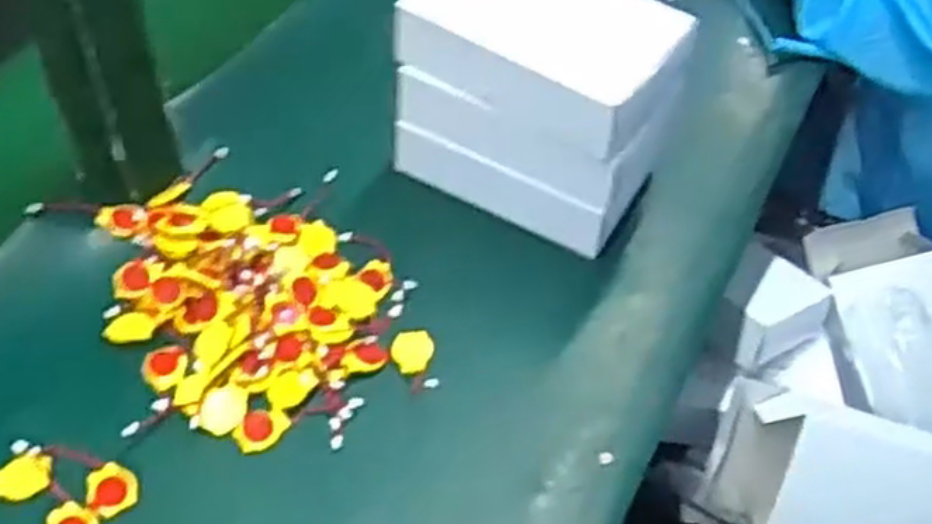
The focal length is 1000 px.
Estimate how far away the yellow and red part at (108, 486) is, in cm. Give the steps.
Opposite edges: (109, 461), (109, 518)
Real span: about 2.6 cm
Span in the image = 518 - 461 = 57 px
Depth = focal length * real span / span in the image = 1000 * 2.6 / 57 = 45.6 cm
